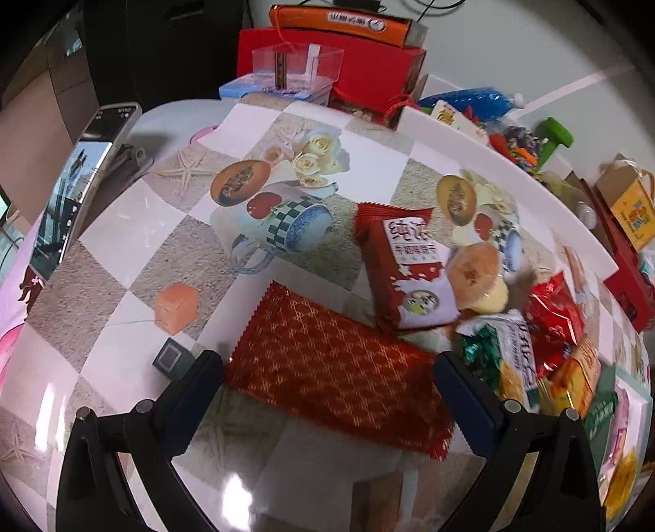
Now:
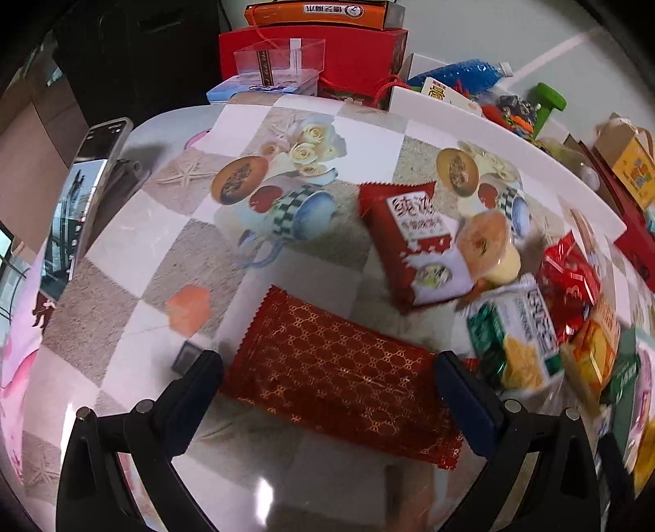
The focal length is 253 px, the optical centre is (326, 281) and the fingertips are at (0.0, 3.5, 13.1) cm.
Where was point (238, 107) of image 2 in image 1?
[248, 108]
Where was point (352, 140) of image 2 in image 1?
[356, 156]
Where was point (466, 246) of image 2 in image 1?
[455, 276]
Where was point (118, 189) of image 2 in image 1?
[118, 174]
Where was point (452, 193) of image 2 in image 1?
[448, 221]
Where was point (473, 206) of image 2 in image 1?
[468, 235]
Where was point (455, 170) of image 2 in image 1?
[454, 197]
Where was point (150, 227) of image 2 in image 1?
[146, 218]
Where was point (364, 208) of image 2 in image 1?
[360, 227]
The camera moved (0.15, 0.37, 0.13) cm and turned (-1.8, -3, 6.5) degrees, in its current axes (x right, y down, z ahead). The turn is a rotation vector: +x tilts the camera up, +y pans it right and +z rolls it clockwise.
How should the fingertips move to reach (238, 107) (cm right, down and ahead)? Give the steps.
In image 1: (248, 108)
Lens distortion: too large to triangulate
Depth by eye ≈ 19.4 cm
Right of the camera ≈ -8.6 cm
Down from the camera ≈ -17.1 cm
From the fingertips = (right, down, depth) − fingertips = (-8.6, -17.1, 19.4) − (0.0, 3.5, 13.1) = (-8.6, -20.6, 6.3) cm
Between the fingers? no
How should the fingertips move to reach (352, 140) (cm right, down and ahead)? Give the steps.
In image 1: (356, 156)
Lens distortion: too large to triangulate
Depth by eye ≈ 17.8 cm
Right of the camera ≈ 2.1 cm
Down from the camera ≈ -11.3 cm
From the fingertips = (right, down, depth) − fingertips = (2.1, -11.3, 17.8) − (0.0, 3.5, 13.1) = (2.1, -14.8, 4.7) cm
Between the fingers? no
